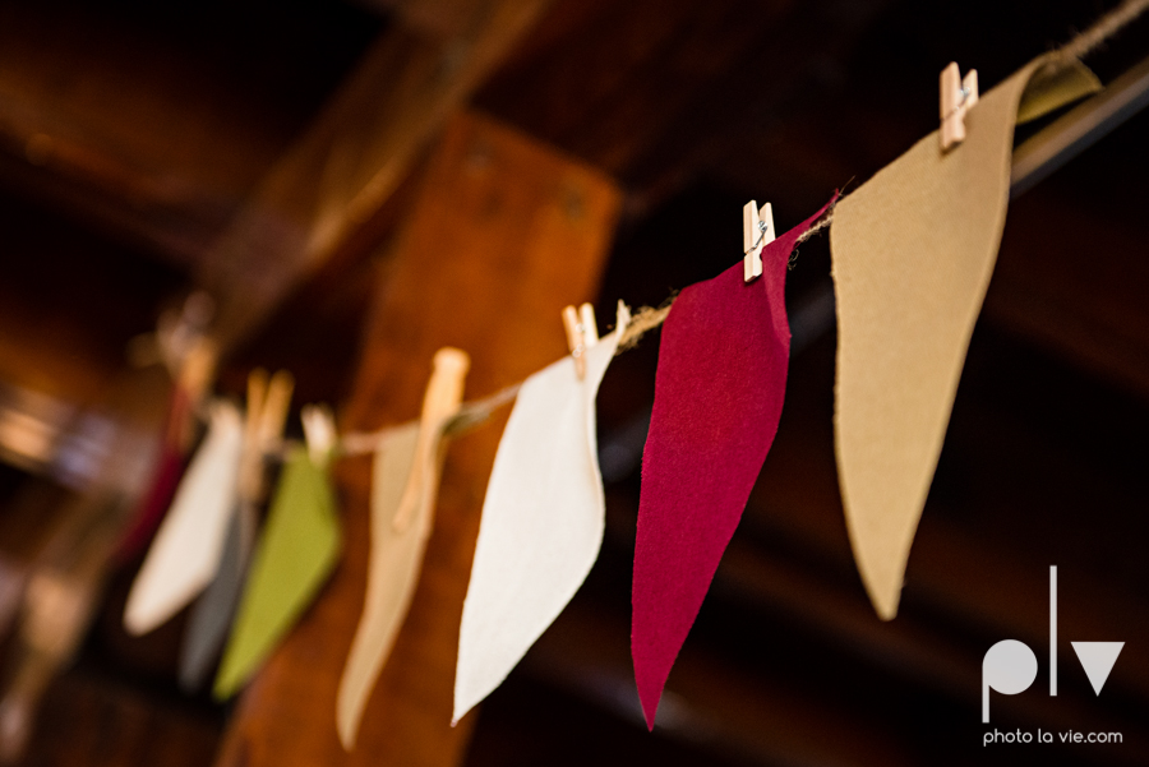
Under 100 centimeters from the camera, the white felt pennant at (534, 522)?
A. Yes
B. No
A
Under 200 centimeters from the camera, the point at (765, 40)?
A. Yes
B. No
A
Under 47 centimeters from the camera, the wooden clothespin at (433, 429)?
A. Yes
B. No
B
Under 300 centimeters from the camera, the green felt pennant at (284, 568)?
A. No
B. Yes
B
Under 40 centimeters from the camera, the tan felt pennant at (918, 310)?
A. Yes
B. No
B
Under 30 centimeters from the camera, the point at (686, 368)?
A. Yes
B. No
B
